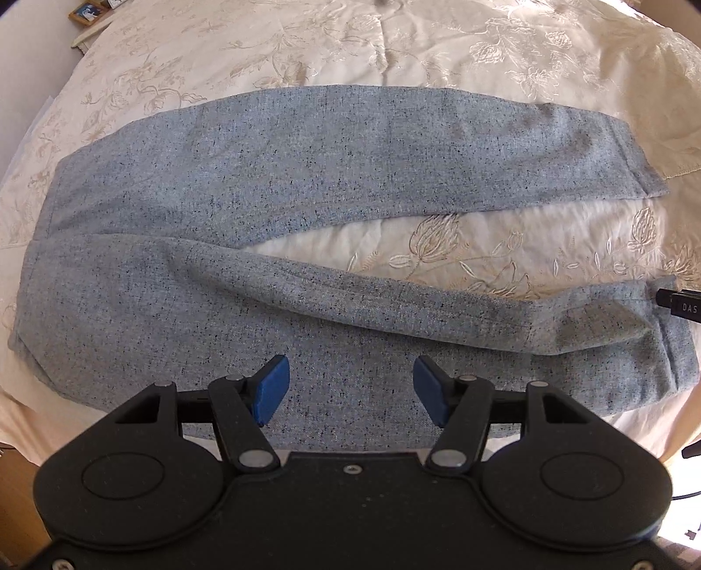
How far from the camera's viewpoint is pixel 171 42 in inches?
16.57

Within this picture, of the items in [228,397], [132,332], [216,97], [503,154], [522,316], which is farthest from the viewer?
[216,97]

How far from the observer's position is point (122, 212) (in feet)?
0.95

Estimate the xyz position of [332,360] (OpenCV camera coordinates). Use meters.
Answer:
(-0.016, 0.055, 0.237)

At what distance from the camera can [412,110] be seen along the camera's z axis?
312 millimetres

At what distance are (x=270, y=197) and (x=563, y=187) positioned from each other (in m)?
0.29

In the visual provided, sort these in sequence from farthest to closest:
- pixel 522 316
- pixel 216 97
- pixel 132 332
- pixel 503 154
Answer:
pixel 216 97, pixel 503 154, pixel 132 332, pixel 522 316

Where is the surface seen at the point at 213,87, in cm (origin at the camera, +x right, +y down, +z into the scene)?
(-18.9, -26.7, 34.7)

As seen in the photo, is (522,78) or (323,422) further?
(522,78)

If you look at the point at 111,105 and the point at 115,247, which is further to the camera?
the point at 111,105

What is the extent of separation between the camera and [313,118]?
12.36 inches

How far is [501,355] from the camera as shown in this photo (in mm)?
225

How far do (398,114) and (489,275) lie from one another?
196mm

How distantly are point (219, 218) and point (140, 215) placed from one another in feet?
0.34

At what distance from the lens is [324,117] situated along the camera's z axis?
1.031 ft

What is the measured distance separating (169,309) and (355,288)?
0.17m

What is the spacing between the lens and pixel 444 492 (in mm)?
50

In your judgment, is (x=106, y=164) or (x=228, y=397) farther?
(x=106, y=164)

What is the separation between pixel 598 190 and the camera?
26.6 cm

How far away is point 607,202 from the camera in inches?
10.32

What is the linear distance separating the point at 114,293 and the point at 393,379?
0.28m

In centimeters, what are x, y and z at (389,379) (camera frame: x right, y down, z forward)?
(2.6, 6.8, 22.8)

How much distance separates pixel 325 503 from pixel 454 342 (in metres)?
0.18
